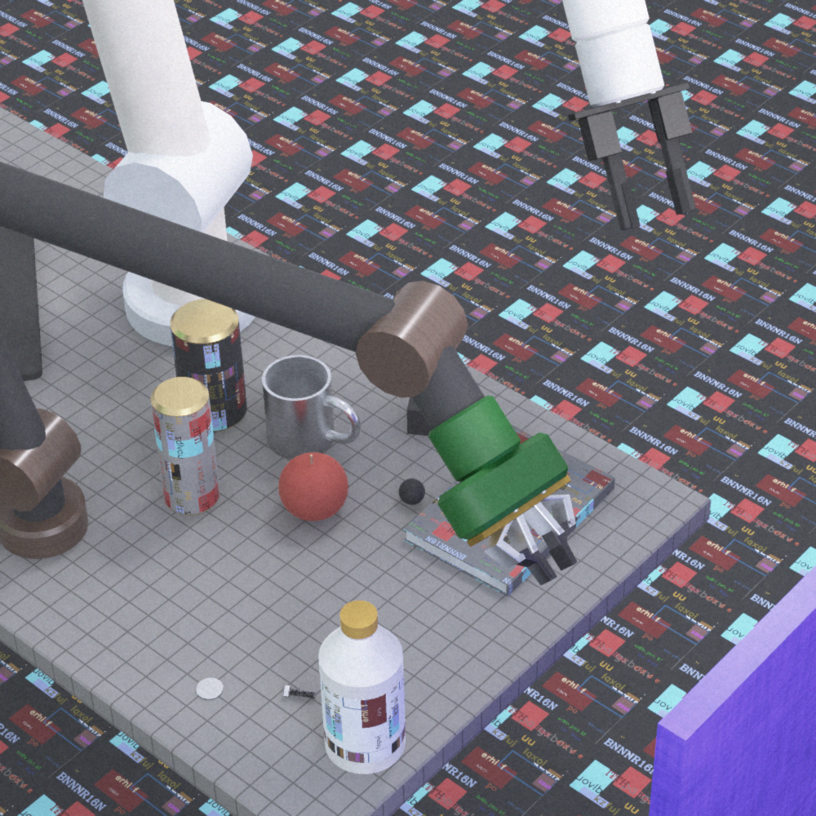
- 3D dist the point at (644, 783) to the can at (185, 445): 0.87 meters
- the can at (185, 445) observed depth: 1.90 meters
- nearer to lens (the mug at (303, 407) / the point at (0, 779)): The mug at (303, 407)
